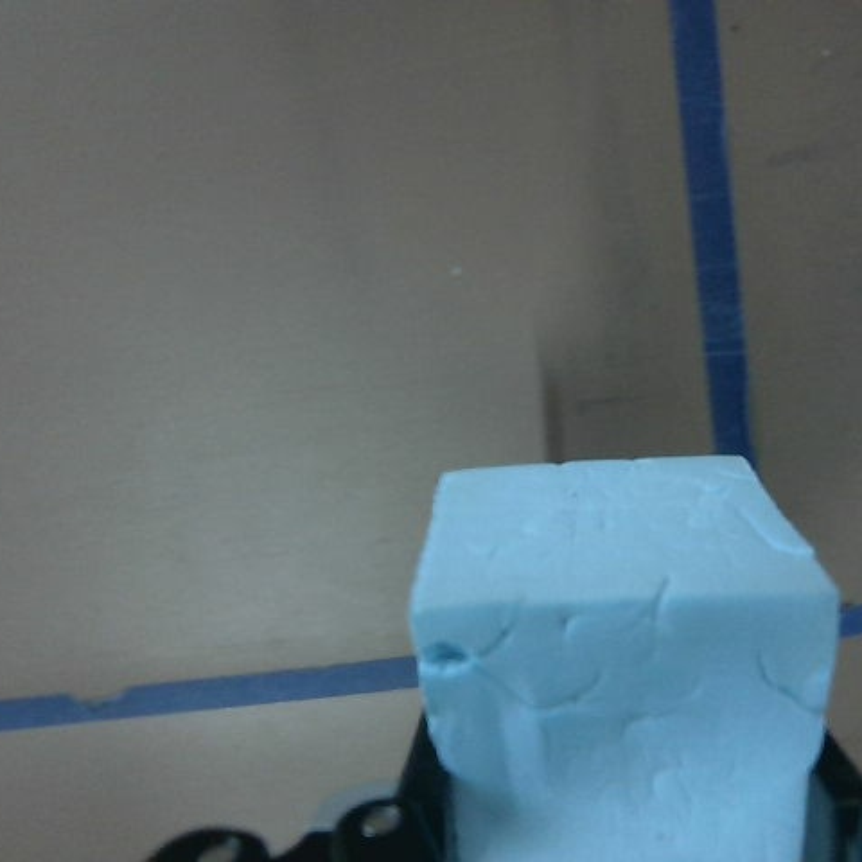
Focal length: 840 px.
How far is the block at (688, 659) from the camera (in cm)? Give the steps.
Actual span ≈ 5.7 cm
Opposite edges: (419, 659), (834, 659)
Span in pixels = 834 - 419 = 415 px
Depth = focal length * actual span / span in pixels = 840 * 5.7 / 415 = 11.5 cm
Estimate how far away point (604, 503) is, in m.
0.141
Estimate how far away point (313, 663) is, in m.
0.228
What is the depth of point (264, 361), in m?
0.205
